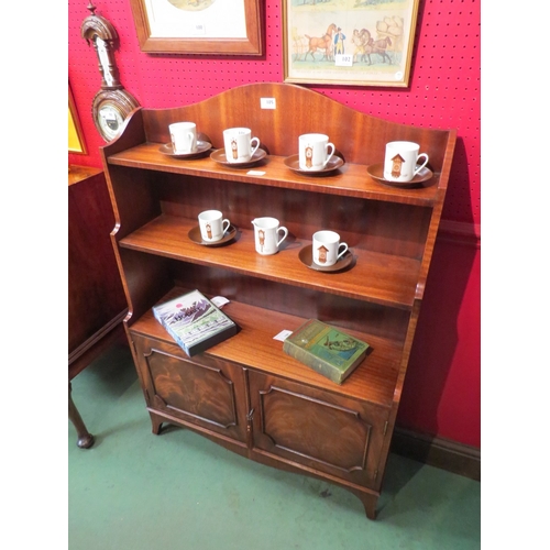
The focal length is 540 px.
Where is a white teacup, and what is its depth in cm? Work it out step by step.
Position in the image: (403, 161)
Endpoints: (385, 178), (419, 145)
Apparent size = sqrt((419 - 385)^2 + (178 - 145)^2) = 47 px
Physical size ≈ 8.9 cm
Distance from the camera = focal length * physical size / apparent size = 540 * 8.9 / 47 = 102.3 cm
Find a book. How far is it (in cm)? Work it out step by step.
Position in the image: (326, 350)
Endpoints: (287, 337), (361, 361)
Apparent size = sqrt((361 - 287)^2 + (361 - 337)^2) = 78 px
Physical size ≈ 17.9 cm
Distance from the camera = focal length * physical size / apparent size = 540 * 17.9 / 78 = 123.9 cm
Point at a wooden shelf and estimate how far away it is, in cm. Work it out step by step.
Position in the image: (279, 176)
Endpoints: (111, 156), (438, 196)
Apparent size = sqrt((438 - 111)^2 + (196 - 156)^2) = 329 px
Physical size ≈ 66.1 cm
Distance from the camera = focal length * physical size / apparent size = 540 * 66.1 / 329 = 108.5 cm
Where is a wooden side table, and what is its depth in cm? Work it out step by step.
Position in the image: (90, 281)
Endpoints: (86, 448), (92, 168)
Apparent size = sqrt((92 - 86)^2 + (448 - 168)^2) = 280 px
Physical size ≈ 78.0 cm
Distance from the camera = focal length * physical size / apparent size = 540 * 78.0 / 280 = 150.4 cm
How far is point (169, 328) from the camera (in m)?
1.330
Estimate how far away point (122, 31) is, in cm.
124.5
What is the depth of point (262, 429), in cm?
136.6
